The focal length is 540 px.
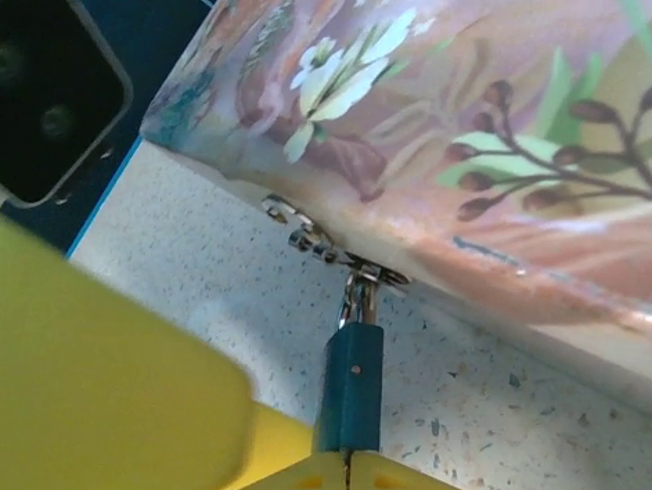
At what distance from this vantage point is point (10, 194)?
13.2 cm

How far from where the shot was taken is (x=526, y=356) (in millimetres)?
140

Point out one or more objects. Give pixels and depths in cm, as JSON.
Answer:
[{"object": "key", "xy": [348, 463], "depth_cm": 8.4}]

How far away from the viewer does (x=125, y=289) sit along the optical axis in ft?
1.328

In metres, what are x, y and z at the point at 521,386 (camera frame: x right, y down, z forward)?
(0.051, 0.037, 0.137)

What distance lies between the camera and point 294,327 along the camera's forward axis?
0.224 metres

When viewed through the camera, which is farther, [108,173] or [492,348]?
[108,173]

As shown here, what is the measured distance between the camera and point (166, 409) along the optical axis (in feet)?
0.199

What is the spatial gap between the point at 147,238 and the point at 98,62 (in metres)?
0.297

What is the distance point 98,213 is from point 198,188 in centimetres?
25.1

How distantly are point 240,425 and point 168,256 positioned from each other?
31.7 cm

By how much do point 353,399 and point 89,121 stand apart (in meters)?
0.102

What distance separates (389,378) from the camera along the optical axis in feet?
0.561

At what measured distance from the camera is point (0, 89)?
122 mm

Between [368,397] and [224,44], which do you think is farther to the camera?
[224,44]

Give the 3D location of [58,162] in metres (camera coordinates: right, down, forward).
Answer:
(-0.067, -0.021, 0.139)

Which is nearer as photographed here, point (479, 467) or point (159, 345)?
point (159, 345)

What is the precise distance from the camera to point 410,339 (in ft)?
0.567
